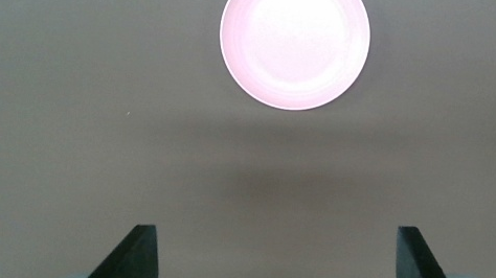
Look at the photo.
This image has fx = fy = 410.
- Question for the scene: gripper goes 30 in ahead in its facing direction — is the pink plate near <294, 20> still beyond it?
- no
